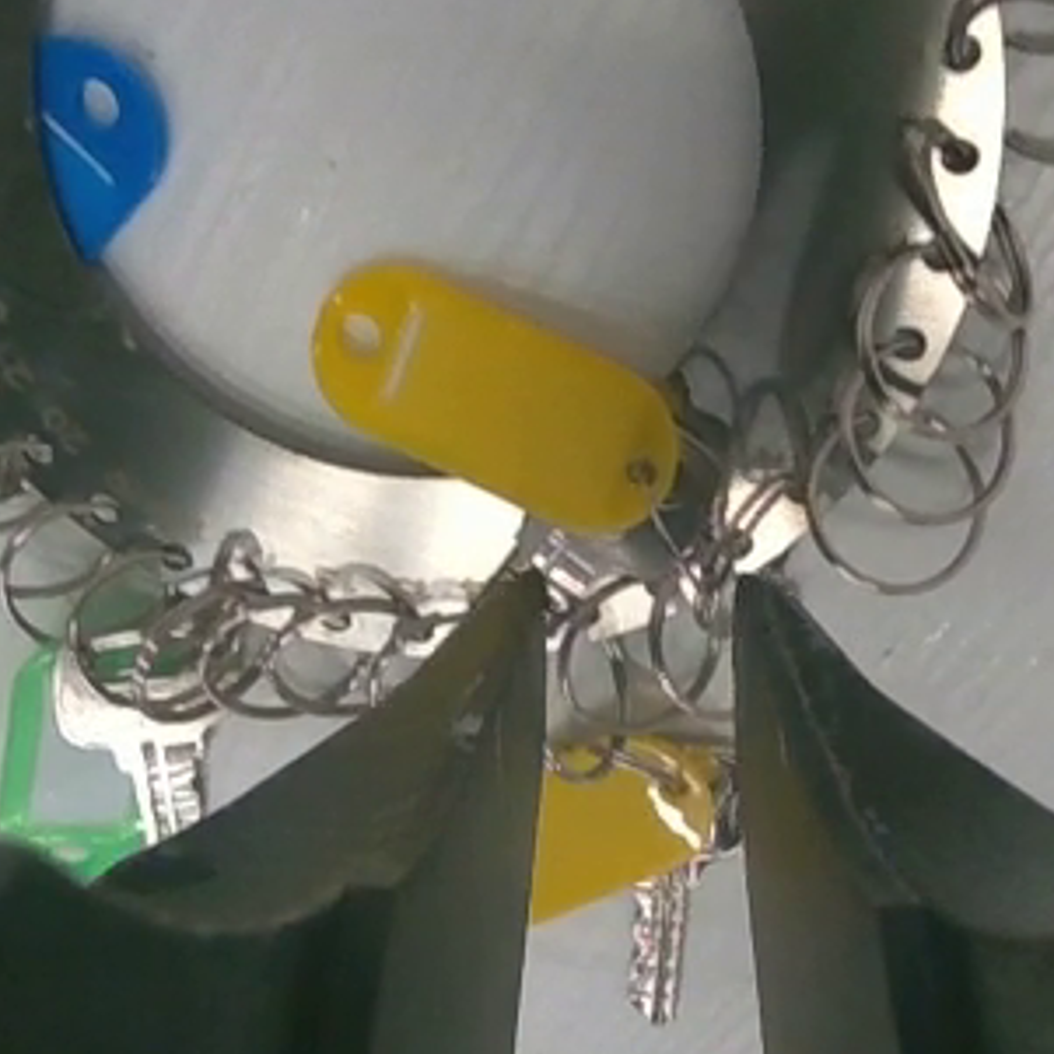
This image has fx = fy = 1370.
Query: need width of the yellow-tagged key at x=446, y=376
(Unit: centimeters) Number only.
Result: 2.1
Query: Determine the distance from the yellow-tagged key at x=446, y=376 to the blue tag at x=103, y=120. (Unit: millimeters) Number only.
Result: 51
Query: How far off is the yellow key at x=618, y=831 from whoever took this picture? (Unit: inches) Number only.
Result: 7.6
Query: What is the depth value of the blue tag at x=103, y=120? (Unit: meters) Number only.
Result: 0.164
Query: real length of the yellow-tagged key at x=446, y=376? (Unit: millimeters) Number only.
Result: 49
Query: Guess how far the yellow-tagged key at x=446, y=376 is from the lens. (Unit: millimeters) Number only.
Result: 168
